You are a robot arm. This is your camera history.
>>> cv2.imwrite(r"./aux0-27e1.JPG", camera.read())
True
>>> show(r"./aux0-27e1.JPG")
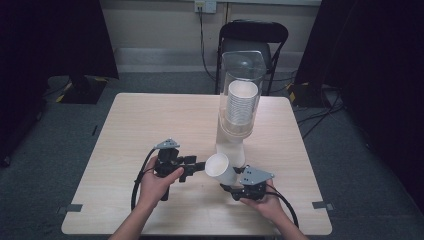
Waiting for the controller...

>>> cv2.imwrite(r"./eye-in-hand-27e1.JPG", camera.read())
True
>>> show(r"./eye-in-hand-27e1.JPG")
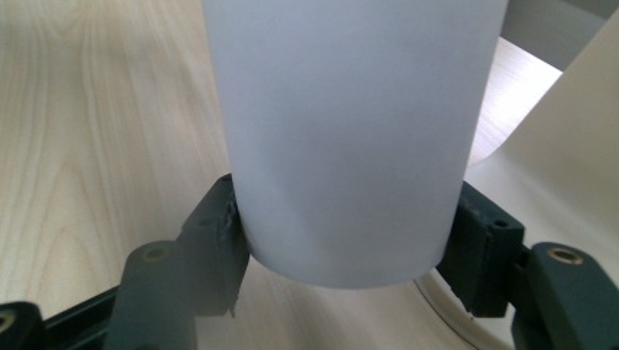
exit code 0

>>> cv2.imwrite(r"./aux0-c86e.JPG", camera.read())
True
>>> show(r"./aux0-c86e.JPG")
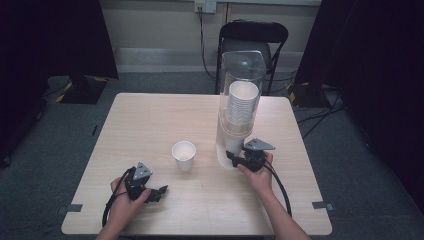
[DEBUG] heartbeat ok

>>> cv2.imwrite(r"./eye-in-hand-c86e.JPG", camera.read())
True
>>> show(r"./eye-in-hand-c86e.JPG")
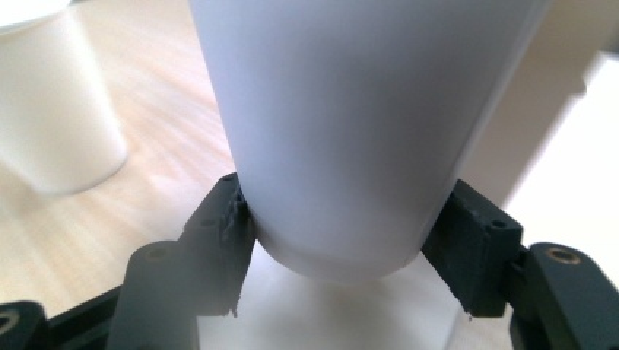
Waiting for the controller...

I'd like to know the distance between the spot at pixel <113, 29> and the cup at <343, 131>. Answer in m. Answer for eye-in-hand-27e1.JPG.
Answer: Somewhere around 0.281 m.
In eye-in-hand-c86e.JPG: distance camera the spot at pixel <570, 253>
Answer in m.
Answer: 0.063 m, roughly.
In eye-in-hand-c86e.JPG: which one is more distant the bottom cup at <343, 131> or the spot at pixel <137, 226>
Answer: The spot at pixel <137, 226> is further.
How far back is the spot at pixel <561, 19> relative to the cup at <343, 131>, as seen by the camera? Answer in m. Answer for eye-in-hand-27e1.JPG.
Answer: 1.131 m farther.
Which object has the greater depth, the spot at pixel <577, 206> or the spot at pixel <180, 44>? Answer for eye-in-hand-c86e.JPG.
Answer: Probably the spot at pixel <180, 44>.
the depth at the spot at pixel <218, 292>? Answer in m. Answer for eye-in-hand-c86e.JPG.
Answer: Estimated at 0.073 m.
